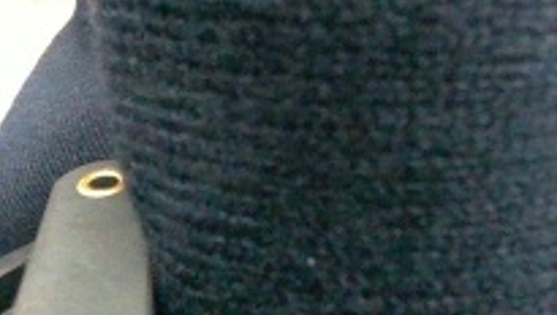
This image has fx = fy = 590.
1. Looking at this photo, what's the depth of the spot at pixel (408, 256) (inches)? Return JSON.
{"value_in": 2.3}
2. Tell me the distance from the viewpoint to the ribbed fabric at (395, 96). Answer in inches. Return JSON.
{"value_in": 2.1}
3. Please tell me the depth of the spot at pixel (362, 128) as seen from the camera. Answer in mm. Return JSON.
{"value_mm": 54}
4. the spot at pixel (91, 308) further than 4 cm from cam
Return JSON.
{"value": true}
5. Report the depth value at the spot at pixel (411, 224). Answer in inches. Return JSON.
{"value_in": 2.3}
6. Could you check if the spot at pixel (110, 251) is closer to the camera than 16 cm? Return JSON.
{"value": true}
